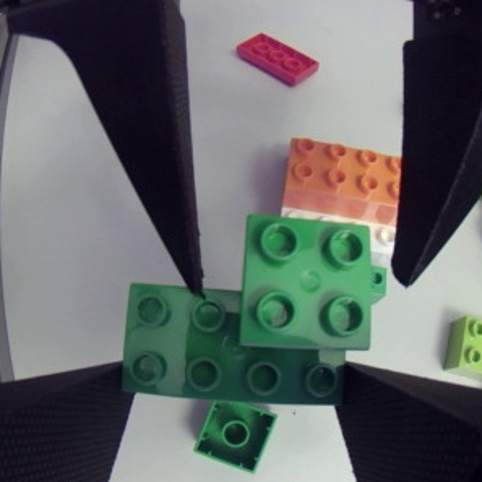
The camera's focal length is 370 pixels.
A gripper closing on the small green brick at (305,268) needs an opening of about 3 centimeters.
